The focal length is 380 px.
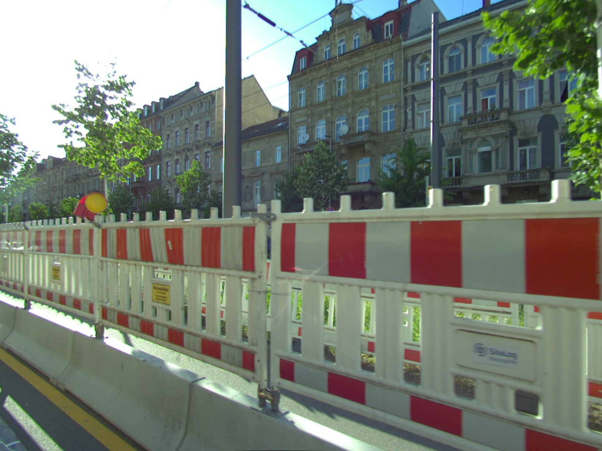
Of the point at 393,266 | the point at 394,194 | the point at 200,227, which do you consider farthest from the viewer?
the point at 394,194

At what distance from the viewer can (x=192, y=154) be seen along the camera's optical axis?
158ft

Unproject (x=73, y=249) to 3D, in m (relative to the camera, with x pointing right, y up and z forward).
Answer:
(-2.49, -0.26, 3.97)

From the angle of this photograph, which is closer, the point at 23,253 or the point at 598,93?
the point at 598,93

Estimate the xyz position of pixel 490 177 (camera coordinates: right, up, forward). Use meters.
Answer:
(12.38, 3.07, 25.34)

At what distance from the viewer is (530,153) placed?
1199 inches

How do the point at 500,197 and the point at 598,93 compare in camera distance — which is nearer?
the point at 598,93

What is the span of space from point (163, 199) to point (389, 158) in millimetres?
26296

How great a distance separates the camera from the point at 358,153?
32.9 meters

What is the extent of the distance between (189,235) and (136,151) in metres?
8.40

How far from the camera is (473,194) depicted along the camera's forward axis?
26.8m

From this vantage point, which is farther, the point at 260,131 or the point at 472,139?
the point at 472,139

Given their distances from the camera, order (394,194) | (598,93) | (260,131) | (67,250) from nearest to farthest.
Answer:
1. (260,131)
2. (598,93)
3. (67,250)
4. (394,194)

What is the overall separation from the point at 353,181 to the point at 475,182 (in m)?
12.9

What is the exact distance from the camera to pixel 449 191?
26641mm

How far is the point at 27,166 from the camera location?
52.6ft

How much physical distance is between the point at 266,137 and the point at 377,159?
30.8 meters

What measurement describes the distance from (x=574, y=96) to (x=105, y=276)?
27.7 feet

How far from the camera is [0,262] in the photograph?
5.44 metres

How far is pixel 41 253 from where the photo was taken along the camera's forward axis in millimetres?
4288

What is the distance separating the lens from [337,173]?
1644cm

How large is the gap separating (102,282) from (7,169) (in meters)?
11.0

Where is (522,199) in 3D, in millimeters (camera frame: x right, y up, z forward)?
(14286, 1654, 25172)
